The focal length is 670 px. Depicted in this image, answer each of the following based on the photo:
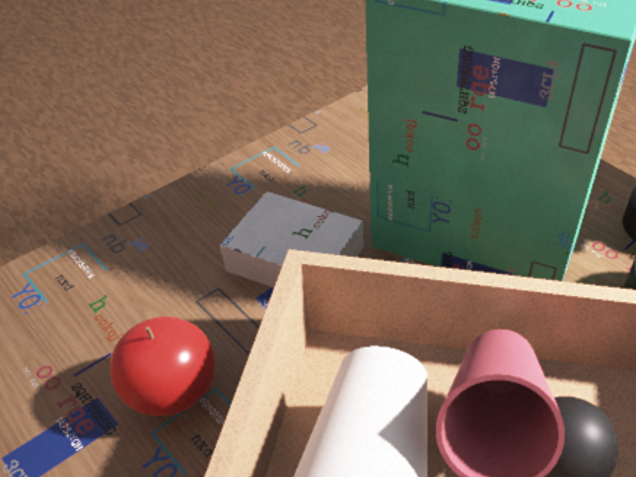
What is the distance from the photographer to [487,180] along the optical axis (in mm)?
462

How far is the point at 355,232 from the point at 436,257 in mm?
70

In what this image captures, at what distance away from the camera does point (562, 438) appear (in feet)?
1.048

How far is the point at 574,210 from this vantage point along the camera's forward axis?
1.453 feet

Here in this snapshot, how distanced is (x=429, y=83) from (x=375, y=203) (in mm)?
123

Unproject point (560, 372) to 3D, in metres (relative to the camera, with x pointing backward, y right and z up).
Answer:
(-0.457, 0.174, -0.096)

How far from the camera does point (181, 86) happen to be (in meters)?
2.370

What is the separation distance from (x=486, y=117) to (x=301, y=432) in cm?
24.1

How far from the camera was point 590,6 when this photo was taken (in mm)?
383

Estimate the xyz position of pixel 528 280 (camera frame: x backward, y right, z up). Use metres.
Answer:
(-0.428, 0.139, -0.028)

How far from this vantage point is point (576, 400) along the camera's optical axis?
1.244ft

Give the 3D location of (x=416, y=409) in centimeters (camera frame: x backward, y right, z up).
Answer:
(-37.8, 5.7, -9.9)

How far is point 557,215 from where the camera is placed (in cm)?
45.2

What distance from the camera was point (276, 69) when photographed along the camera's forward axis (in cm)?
242.2

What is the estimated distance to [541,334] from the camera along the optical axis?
44.8cm
